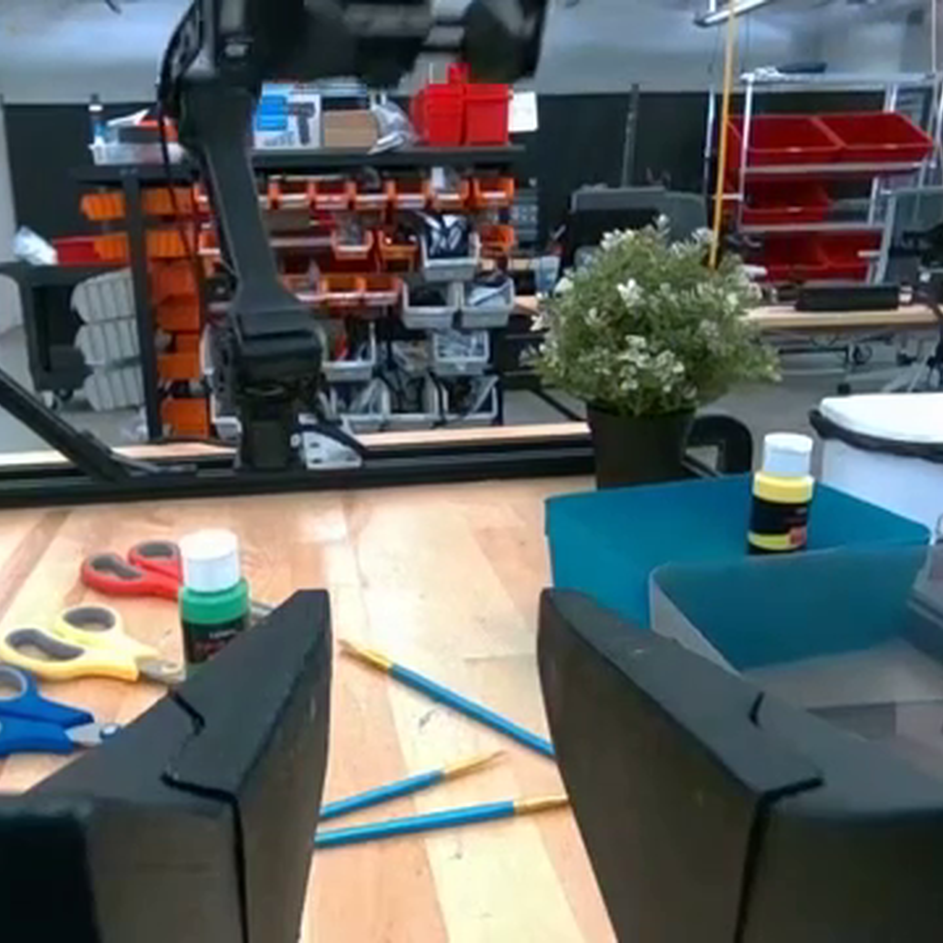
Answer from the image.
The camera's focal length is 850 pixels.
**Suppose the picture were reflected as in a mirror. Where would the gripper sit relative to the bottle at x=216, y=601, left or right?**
left

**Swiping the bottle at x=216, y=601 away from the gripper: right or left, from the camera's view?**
left

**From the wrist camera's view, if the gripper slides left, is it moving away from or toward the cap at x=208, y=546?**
toward

